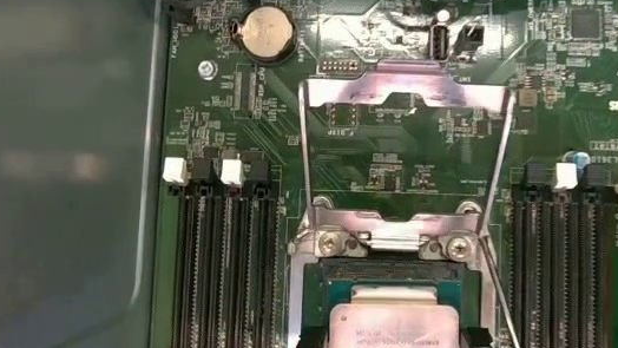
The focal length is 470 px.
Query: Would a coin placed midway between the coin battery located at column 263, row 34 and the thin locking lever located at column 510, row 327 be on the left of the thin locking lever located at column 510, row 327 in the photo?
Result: Yes.
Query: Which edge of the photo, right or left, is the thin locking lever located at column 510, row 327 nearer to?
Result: Right.
